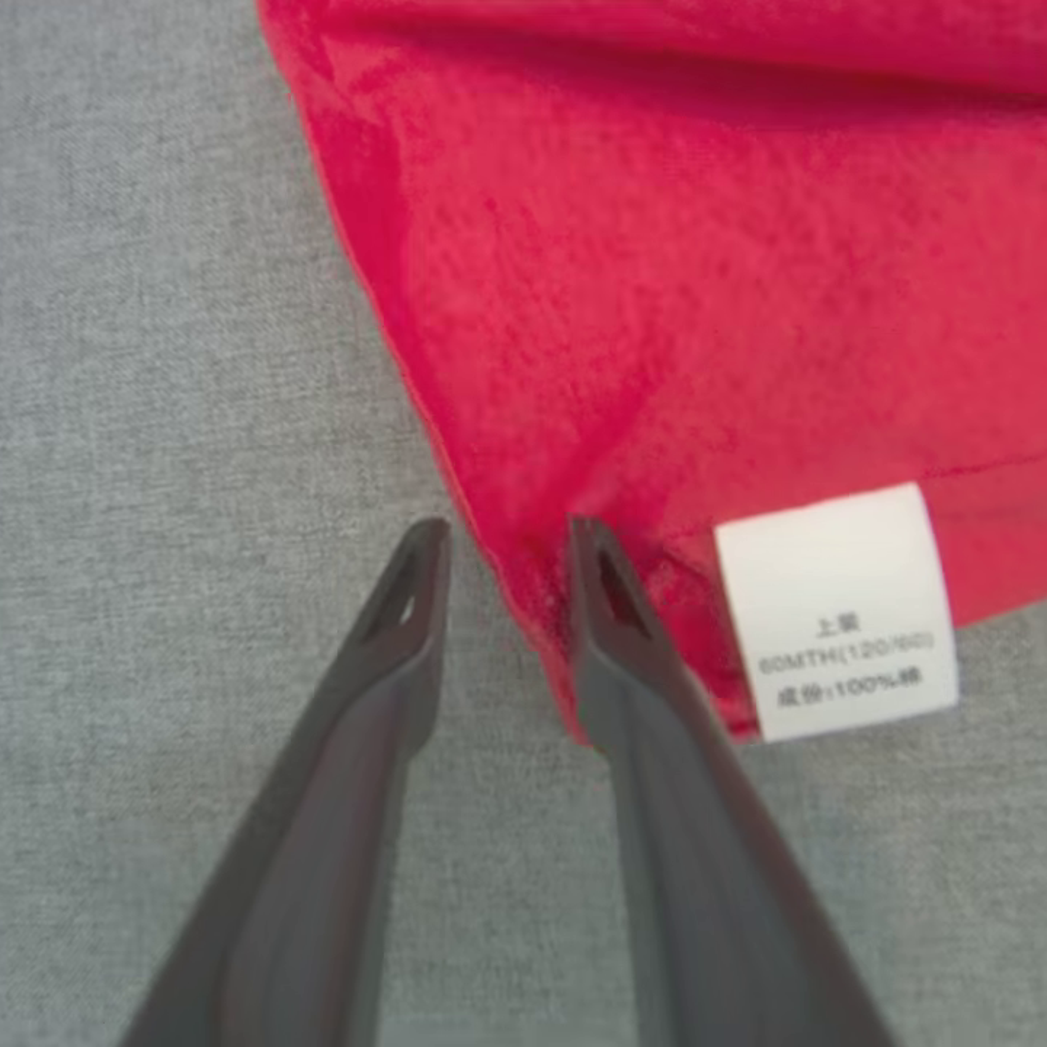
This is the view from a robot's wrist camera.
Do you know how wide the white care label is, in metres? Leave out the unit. 0.026
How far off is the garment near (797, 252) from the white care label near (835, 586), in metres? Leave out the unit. 0.050
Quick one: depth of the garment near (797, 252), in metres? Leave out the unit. 0.104
